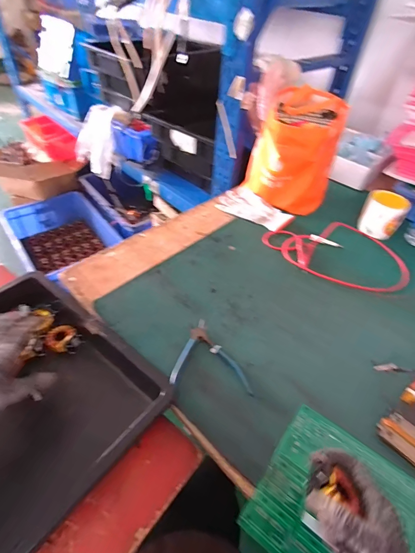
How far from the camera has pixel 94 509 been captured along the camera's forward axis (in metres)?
0.399

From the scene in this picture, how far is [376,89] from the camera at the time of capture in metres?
1.094

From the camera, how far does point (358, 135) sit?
1025 mm

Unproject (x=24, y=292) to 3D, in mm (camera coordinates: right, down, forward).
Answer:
(-329, 29, 567)

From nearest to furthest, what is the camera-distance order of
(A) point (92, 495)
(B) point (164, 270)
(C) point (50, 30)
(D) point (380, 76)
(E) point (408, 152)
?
1. (A) point (92, 495)
2. (B) point (164, 270)
3. (E) point (408, 152)
4. (D) point (380, 76)
5. (C) point (50, 30)

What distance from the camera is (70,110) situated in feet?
5.312

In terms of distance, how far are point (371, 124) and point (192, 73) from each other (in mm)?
816

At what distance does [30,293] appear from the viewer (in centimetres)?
57.2

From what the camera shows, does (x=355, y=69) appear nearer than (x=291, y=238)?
No

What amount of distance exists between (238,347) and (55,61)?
1852 mm

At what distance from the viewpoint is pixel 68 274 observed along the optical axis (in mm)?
638

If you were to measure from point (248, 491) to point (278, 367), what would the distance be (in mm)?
185

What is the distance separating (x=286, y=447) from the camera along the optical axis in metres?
0.431

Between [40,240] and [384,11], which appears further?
[40,240]

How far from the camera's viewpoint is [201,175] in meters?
1.136

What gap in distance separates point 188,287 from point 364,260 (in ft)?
1.328

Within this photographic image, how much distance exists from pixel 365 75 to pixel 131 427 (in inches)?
50.91

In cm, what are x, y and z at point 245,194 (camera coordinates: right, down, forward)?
(10.5, -22.5, 86.7)

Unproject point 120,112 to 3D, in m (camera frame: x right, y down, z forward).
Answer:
(-0.352, -0.664, 1.275)

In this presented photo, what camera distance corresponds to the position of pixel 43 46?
155.5 centimetres

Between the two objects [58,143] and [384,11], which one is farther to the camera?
[58,143]

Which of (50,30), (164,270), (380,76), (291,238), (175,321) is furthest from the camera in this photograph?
(50,30)

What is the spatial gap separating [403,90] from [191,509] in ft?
4.311
